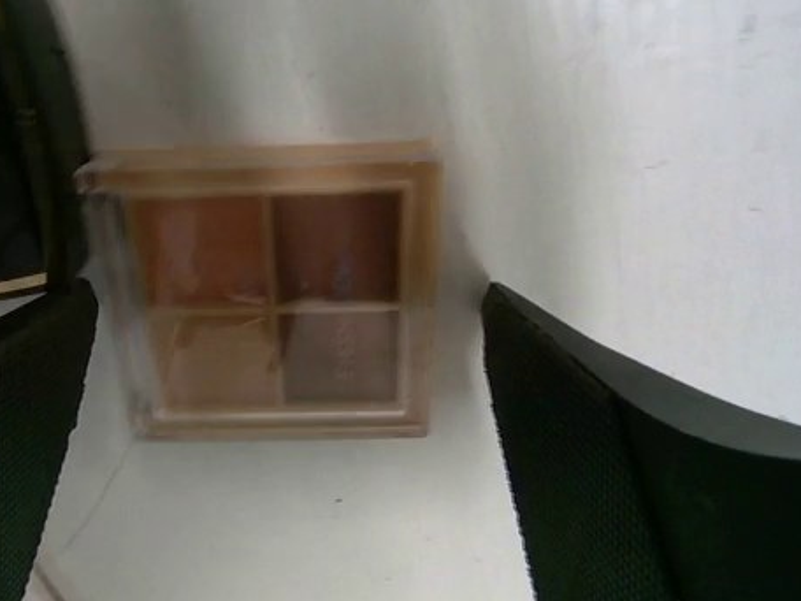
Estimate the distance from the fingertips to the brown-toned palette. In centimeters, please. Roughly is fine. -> roughly 1 centimetre
